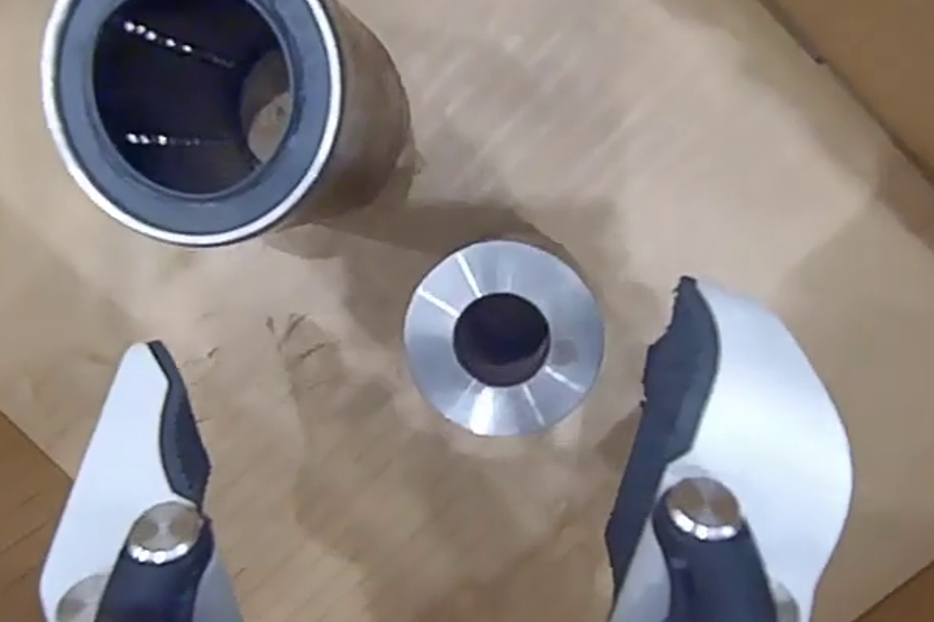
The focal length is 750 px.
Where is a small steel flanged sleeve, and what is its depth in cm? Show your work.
Location: (504, 360)
Endpoints: (404, 338), (604, 338)
Size in pixels = 604 - 404 = 200 px
True size: about 3.9 cm
Depth = focal length * true size / size in pixels = 750 * 3.9 / 200 = 14.6 cm
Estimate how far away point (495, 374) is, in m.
0.146
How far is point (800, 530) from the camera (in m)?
0.088
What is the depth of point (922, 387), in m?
0.179
